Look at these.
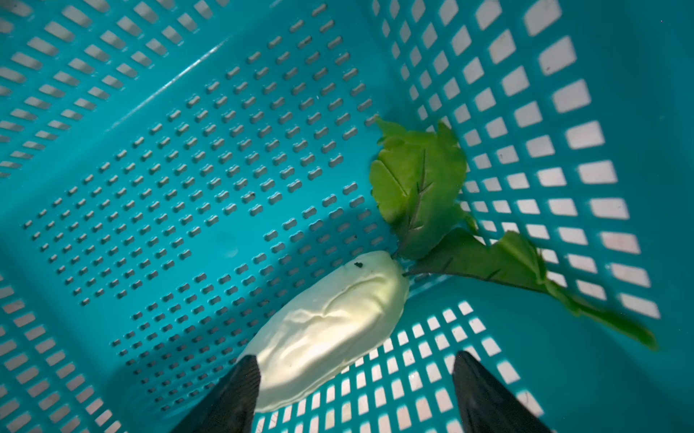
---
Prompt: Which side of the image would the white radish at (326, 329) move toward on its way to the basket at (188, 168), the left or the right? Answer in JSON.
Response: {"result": "left"}

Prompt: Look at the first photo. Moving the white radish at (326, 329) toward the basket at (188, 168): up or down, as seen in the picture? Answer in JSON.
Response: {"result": "up"}

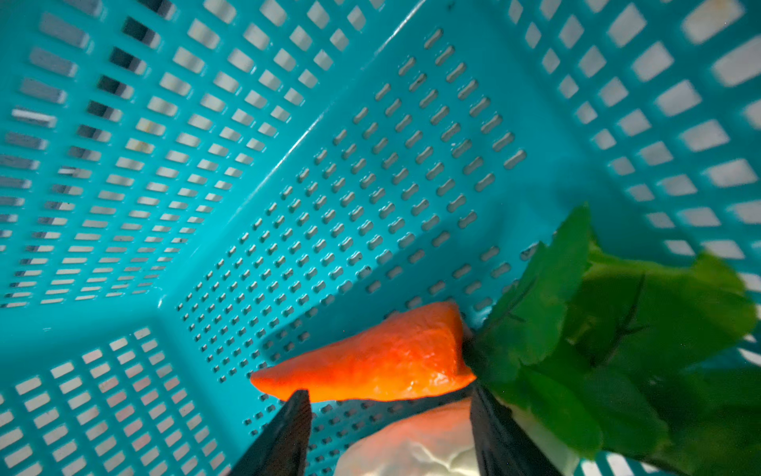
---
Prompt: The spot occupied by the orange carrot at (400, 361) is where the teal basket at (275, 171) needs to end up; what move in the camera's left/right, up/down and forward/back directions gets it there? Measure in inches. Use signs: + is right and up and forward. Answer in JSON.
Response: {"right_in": 2.9, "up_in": -3.5, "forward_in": -2.0}

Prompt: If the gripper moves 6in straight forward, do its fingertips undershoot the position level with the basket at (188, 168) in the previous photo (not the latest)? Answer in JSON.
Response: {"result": false}

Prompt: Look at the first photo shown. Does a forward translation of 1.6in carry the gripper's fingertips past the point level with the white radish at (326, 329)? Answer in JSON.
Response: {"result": true}

